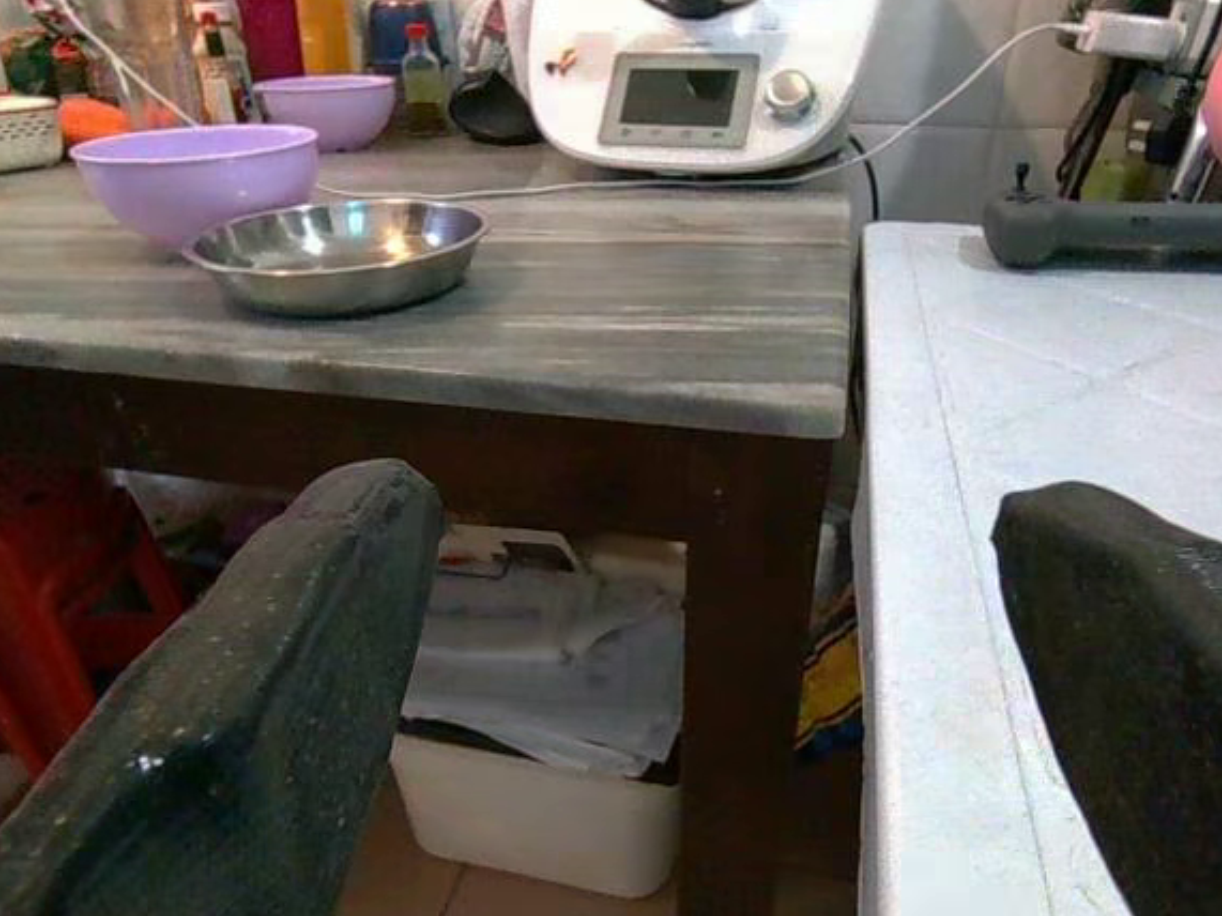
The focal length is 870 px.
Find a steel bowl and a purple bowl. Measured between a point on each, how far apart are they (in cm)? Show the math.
Steel bowl: at (277, 277), depth ≈ 42.1 cm
Purple bowl: at (172, 185), depth ≈ 50.1 cm
Offset across the image ≈ 11.6 cm
Depth offset = 50.1 − 42.1 = 8.0 cm
Distance = √(offset across the image² + depth offset²) = √(11.6² + 8.0²) = 14.1 cm
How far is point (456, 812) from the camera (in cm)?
95.4
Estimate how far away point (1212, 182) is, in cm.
58.3
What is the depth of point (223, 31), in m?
0.98
